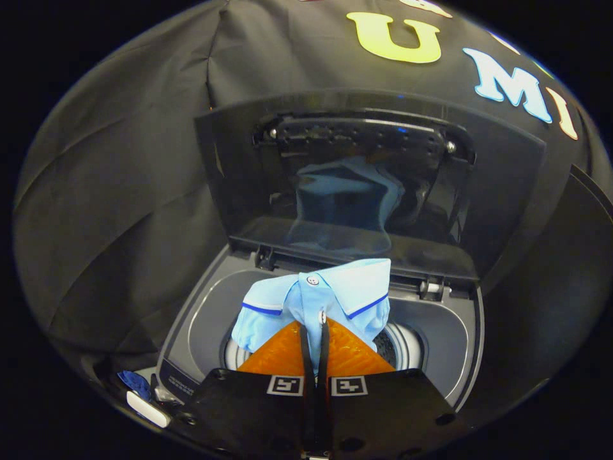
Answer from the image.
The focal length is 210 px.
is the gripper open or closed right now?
closed, pinching some fabric

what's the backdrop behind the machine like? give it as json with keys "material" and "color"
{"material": "fabric", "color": "black"}

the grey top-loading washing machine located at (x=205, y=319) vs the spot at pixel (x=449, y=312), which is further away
The grey top-loading washing machine located at (x=205, y=319) is further.

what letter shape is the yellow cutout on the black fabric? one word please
u

